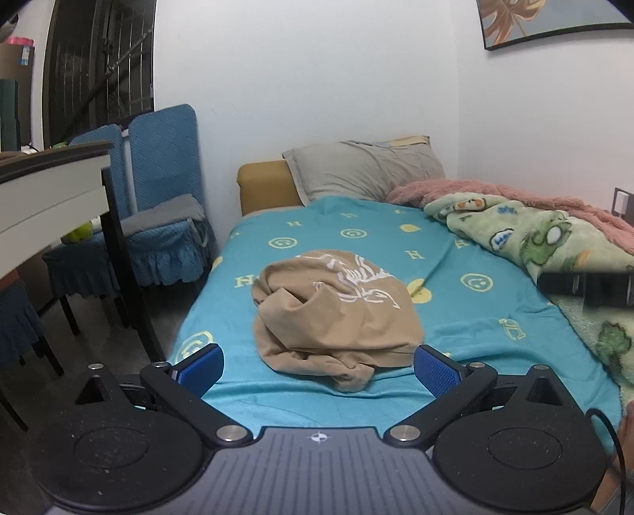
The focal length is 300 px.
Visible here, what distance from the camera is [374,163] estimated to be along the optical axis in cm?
113.1

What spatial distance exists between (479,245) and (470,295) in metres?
0.266

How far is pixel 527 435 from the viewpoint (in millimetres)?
49

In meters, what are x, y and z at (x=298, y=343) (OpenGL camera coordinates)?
(-0.025, -0.078, -0.339)

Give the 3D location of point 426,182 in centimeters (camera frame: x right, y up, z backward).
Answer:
(40.0, 35.5, -101.9)

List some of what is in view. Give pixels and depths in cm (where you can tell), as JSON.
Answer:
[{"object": "turquoise bed sheet", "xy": [456, 317], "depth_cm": 44.5}, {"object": "bed stand blue-covered chairs", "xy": [159, 222], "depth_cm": 97.4}, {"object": "green cartoon blanket", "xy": [535, 238], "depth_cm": 55.6}, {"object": "grey pillow", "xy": [365, 168], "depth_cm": 112.4}, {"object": "crumpled tan garment", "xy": [335, 317], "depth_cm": 34.5}, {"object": "white table", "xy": [48, 190]}]

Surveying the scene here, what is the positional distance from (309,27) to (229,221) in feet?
3.424

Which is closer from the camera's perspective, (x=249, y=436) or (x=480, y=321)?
(x=249, y=436)

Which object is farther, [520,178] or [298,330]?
[520,178]

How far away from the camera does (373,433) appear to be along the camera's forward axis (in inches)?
2.39

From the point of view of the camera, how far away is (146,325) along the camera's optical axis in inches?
32.83

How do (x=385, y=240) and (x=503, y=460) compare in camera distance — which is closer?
(x=503, y=460)

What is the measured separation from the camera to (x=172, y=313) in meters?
1.193

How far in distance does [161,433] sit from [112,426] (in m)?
0.014

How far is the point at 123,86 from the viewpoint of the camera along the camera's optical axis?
106.3 cm

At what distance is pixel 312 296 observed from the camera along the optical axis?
1.117 ft

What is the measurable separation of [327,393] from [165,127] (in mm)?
1355

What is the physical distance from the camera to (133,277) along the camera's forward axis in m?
0.774
